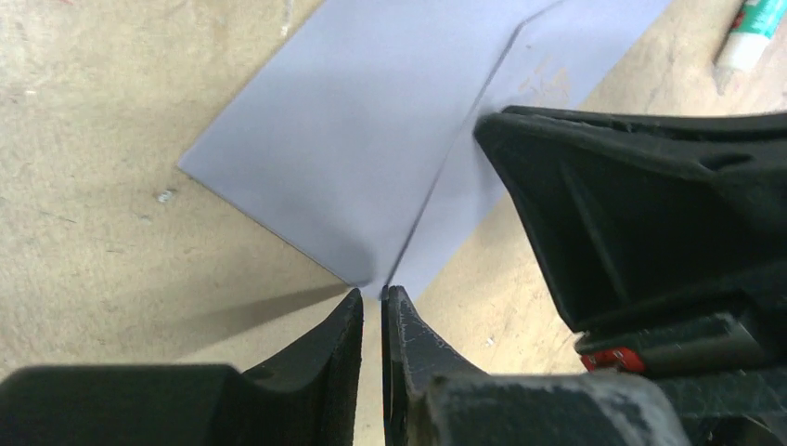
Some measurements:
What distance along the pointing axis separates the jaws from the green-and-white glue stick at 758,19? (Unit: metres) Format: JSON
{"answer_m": 0.152}
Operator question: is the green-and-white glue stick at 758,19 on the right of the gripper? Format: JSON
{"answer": true}
